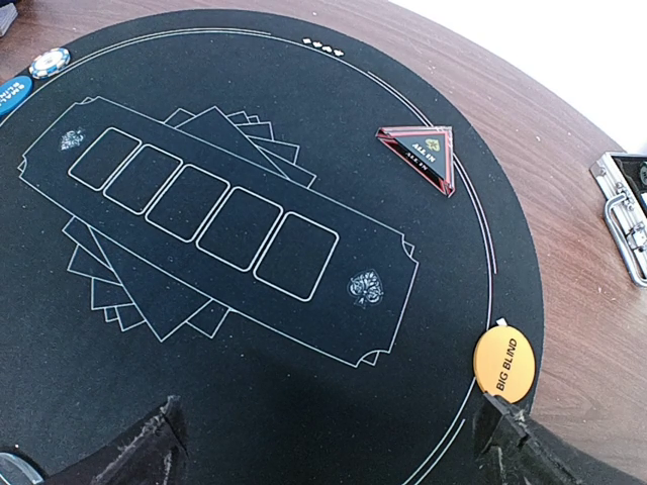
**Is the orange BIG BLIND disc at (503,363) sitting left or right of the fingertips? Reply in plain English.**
That's right.

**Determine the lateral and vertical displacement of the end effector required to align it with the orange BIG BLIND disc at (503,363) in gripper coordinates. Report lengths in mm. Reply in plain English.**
Move 104 millimeters to the right and 53 millimeters down.

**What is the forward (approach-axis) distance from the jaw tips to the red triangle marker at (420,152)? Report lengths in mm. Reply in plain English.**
About 181 millimeters.

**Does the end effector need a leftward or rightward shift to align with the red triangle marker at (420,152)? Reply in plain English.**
The red triangle marker at (420,152)? right.

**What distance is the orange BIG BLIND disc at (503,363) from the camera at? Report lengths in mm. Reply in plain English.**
Roughly 179 millimeters from the viewpoint.

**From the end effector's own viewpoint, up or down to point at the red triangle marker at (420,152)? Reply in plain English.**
Up, in the image.

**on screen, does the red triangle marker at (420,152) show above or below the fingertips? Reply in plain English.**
The red triangle marker at (420,152) appears above the fingertips in the frame.

